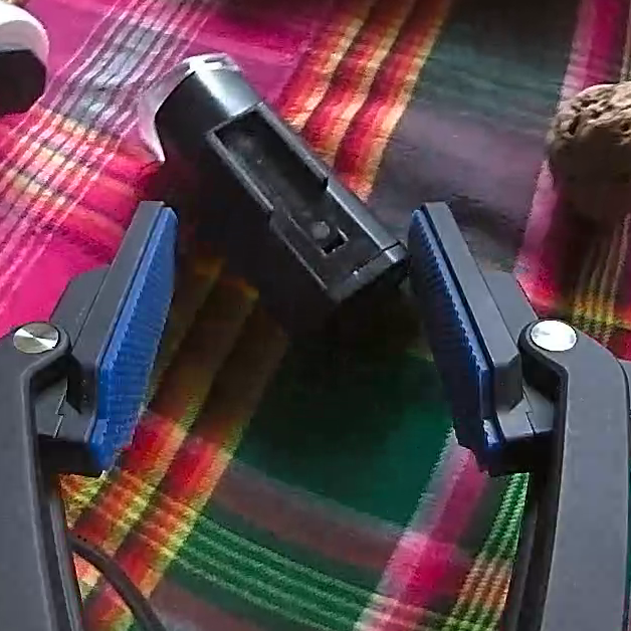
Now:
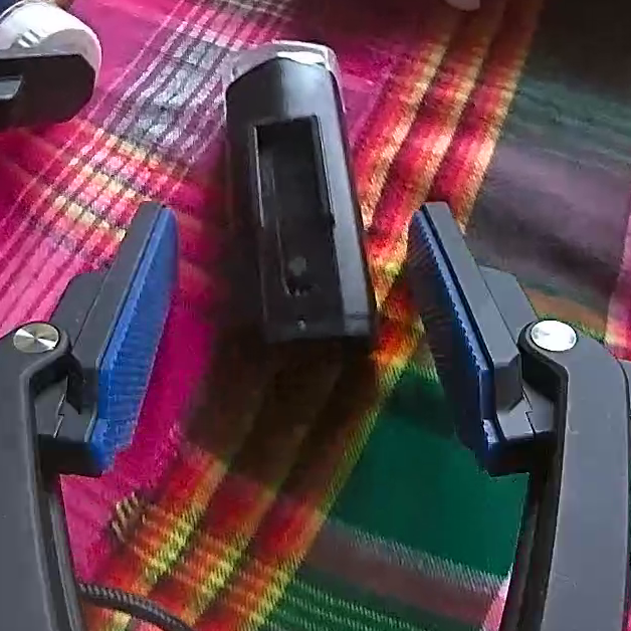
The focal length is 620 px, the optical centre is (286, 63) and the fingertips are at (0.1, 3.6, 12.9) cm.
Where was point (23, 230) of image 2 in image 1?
out of view
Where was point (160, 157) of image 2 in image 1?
[97, 131]
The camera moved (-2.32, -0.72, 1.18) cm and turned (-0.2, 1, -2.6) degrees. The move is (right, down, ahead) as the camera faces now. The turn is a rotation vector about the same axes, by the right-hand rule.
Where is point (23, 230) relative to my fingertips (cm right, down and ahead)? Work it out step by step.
Same point in image 1: out of view, so can't triangulate
Estimated depth ~ 13.4 cm
Right of the camera ~ -6.2 cm
Down from the camera ~ 4.0 cm
Offset = (right, down, depth) - fingertips = (-6.2, 4.0, 13.4) - (0.1, 3.6, 12.9) = (-6.3, 0.4, 0.5) cm
Between the fingers? no
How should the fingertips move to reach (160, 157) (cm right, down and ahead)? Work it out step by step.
Same point in image 1: (97, 131)
Lens distortion: small
With the camera's turn undone = (97, 131) rotated by (0.2, -1, 2.6) degrees = (82, 120)
Shift in x = 82 - 160 = -78 px
Pixels from centre = 82 - 286 = -204 px
Depth = (focal length * move right - pixels from centre * move ahead) / shift = (620 * (-2.32) - (-204) * 1.18) / (-78) = (-1438.4 - (-240.72)) / (-78) = -1197.68 / (-78) = 15.4 cm
Right of the camera = (x - centre x) * depth / focal length = (160 - 286) * 15.4 / 620 = -3.1 cm
Down from the camera = (y - centre y) * depth / focal length = (157 - 63) * 15.4 / 620 = 2.3 cm
Offset = (right, down, depth) - fingertips = (-3.1, 2.3, 15.4) - (0.1, 3.6, 12.9) = (-3.2, -1.3, 2.5) cm
Between the fingers? no
